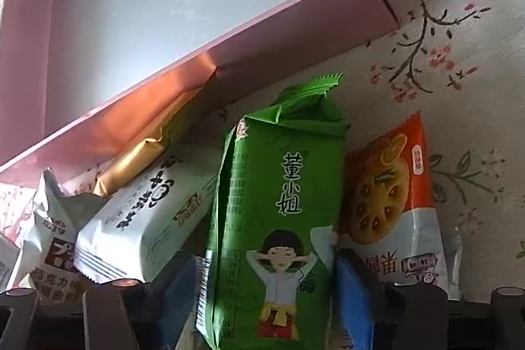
Is the orange-and-white cracker packet at 390,195 lost if only the right half of the frame is kept? -> no
Turned upside down by a half turn, would the image show the white packet at 148,221 in its right half? -> yes
If you extend the line from the orange-and-white cracker packet at 390,195 through the white packet at 148,221 beyond the white packet at 148,221, does it keep heading right or left horizontally? -> left
